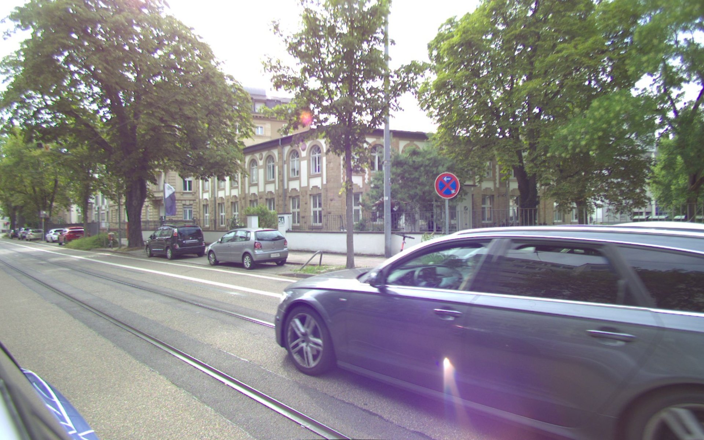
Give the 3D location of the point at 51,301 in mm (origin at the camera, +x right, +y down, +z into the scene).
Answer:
(-5957, 1630, 7376)

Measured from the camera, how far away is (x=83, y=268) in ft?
46.1

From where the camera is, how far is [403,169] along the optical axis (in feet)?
66.7

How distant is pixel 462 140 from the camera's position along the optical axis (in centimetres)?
2391

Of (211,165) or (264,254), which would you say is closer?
(264,254)

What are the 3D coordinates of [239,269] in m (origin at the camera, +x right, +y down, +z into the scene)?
(-3.96, 1.83, 13.55)

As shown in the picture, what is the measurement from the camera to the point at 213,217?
36430 mm

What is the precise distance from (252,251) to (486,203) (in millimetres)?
22955

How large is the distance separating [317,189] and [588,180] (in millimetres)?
16317

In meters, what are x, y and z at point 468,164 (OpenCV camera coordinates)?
(6.67, -2.88, 20.01)

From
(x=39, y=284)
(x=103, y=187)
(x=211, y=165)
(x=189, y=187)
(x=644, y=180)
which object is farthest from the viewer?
(x=189, y=187)

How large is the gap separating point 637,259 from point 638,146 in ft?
53.1

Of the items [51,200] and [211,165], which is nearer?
[211,165]

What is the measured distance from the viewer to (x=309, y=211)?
27.1 meters

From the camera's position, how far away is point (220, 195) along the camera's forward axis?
3577cm

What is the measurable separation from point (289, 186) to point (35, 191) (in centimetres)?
3608

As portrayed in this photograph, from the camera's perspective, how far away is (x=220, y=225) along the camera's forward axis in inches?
1423

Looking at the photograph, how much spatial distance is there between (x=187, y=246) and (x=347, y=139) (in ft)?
35.0

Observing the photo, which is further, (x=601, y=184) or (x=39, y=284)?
(x=601, y=184)

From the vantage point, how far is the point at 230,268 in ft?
45.3

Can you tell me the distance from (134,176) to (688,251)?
2476 cm

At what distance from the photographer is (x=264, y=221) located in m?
22.0

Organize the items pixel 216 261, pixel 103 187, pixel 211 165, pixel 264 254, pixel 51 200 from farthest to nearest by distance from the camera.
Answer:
pixel 51 200
pixel 103 187
pixel 211 165
pixel 216 261
pixel 264 254
